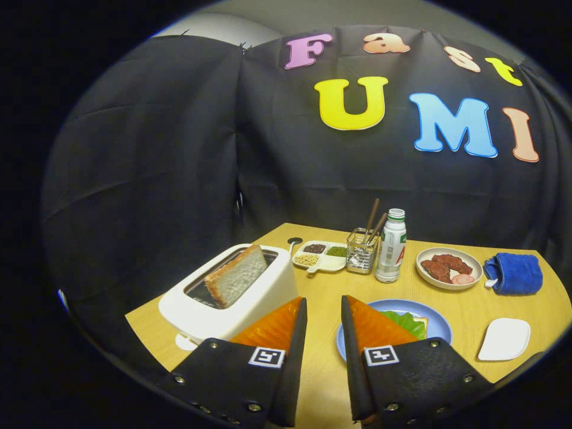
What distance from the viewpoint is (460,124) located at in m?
0.440

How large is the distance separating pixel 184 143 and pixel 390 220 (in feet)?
2.962

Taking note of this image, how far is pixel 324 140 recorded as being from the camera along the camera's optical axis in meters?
0.766

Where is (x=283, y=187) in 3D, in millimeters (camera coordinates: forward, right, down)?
(912, -12, -142)

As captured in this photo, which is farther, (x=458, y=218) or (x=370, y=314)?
(x=458, y=218)

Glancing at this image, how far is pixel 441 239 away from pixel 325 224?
52.5 centimetres

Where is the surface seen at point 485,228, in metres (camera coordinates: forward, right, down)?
(0.481, 0.801, 0.056)

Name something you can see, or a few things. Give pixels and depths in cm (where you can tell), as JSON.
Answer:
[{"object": "glossy white toaster", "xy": [216, 321], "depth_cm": 15.3}, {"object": "smooth white tray", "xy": [505, 339]}, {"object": "round blue plate", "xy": [440, 325], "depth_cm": 20.6}, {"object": "wooden desk", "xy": [532, 310]}]

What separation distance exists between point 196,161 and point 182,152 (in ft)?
0.312

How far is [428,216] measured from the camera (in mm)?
623

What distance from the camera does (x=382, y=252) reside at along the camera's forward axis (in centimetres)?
40.3

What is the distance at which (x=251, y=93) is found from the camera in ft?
2.756

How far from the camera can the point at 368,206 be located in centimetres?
74.9

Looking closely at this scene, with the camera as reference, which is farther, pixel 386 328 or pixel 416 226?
pixel 416 226

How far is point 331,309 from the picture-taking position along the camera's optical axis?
0.353 metres

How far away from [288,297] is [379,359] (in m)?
0.245

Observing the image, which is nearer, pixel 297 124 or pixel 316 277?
pixel 316 277

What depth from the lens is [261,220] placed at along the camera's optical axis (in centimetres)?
104.2
